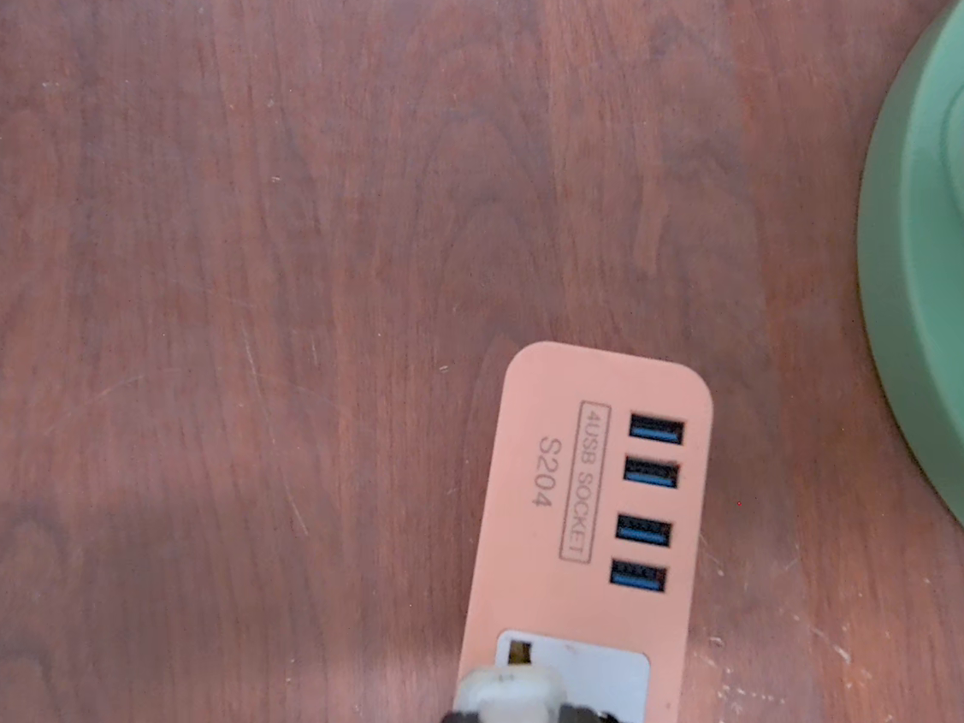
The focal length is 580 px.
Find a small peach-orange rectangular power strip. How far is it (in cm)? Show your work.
Position in the image: (587, 548)
Edge pixels: (473, 577), (689, 604)
Span in the image = √((689 − 473)² + (604 − 577)²) = 218 px
Physical span ≈ 6.1 cm
Distance from the camera = focal length × physical span / span in the image = 580 × 6.1 / 218 = 16.2 cm
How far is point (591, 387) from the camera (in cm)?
17.0
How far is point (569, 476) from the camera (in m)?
0.166
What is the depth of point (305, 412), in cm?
17.0
